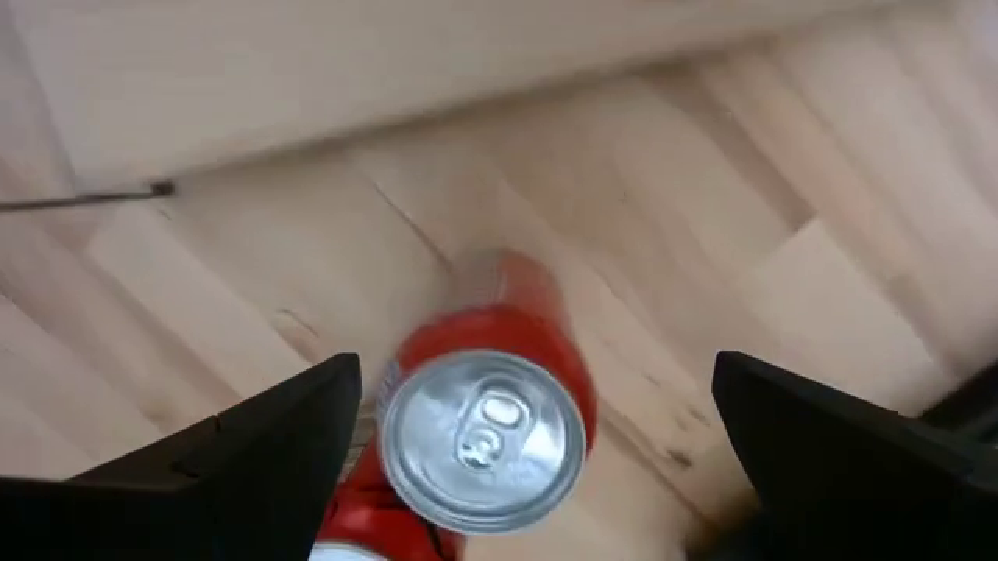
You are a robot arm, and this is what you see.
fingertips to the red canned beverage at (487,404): 25 millimetres
